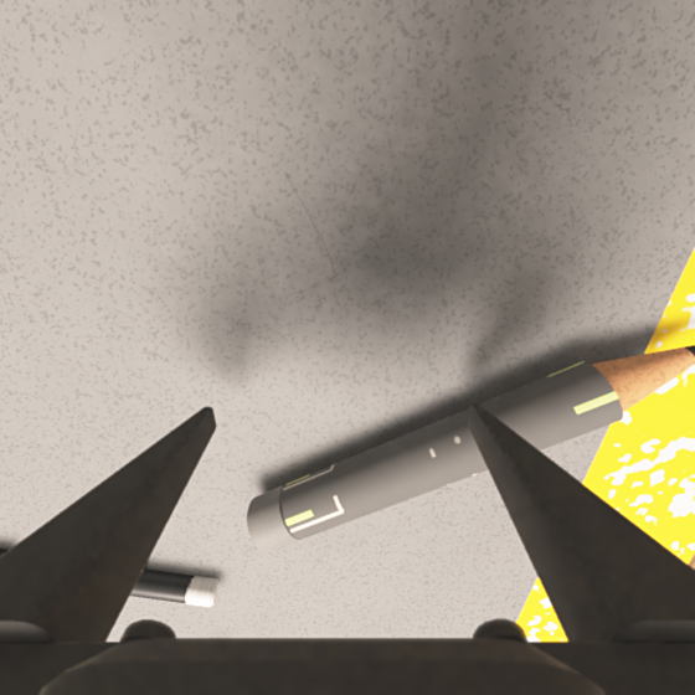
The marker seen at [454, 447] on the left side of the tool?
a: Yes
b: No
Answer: b
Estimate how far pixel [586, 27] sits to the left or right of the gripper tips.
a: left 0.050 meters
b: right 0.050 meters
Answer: b
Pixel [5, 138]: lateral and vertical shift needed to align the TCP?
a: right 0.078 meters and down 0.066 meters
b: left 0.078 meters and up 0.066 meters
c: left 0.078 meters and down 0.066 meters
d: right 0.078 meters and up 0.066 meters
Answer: b
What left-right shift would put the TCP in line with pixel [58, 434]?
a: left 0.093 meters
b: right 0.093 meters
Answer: a
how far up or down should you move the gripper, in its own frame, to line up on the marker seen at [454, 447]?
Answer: Down 0.009 meters.
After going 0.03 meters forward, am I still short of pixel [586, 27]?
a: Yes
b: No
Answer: b
